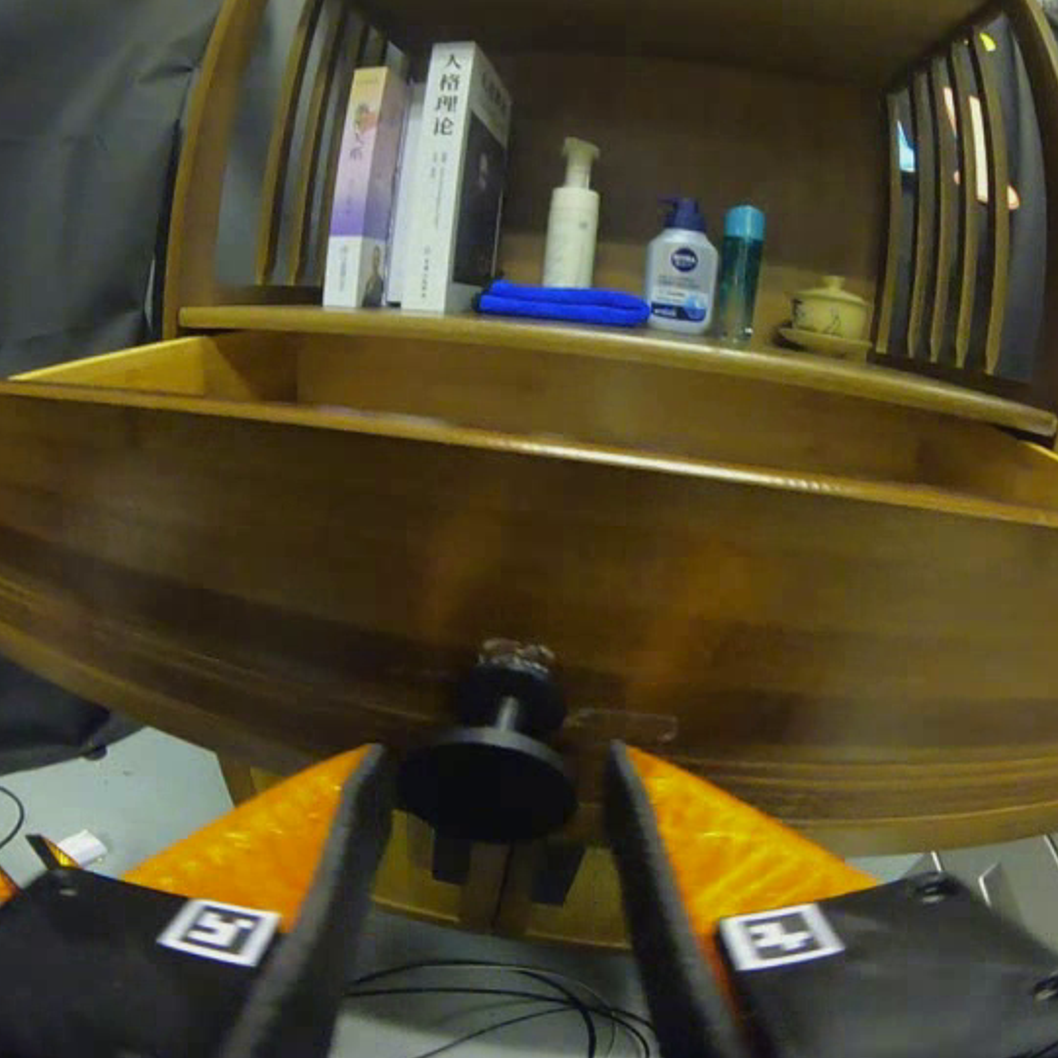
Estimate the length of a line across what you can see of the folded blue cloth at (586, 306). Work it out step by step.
Physical size ≈ 13.8 cm
Edge pixels: (478, 297), (650, 312)
Size in the image = √((650 - 478)² + (312 - 297)²) = 173 px
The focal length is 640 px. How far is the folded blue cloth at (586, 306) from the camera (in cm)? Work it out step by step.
Distance from the camera = focal length × physical size / size in the image = 640 × 13.8 / 173 = 51.1 cm
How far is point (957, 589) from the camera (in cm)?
12.4
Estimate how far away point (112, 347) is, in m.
0.75
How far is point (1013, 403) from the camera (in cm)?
28.0
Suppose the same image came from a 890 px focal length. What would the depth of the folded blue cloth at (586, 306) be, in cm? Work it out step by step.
Distance from the camera = focal length × physical size / size in the image = 890 × 13.8 / 173 = 71.0 cm
